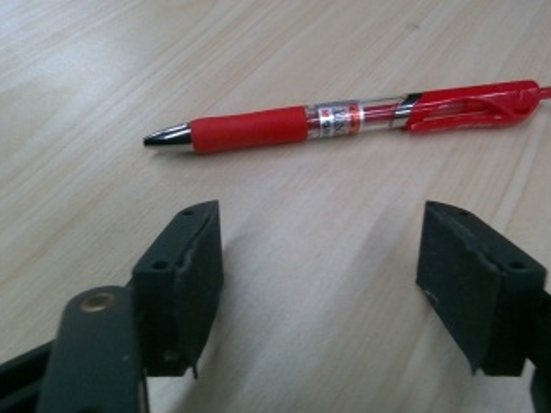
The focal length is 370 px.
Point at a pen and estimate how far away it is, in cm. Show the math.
Location: (495, 105)
Endpoints: (347, 99), (351, 134)
Size in the image = √((351 − 347)² + (134 − 99)²) = 35 px
True size ≈ 1.2 cm
Distance from the camera = focal length × true size / size in the image = 370 × 1.2 / 35 = 12.7 cm
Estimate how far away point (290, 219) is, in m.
0.116
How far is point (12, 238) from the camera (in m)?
0.111
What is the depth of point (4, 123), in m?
0.135
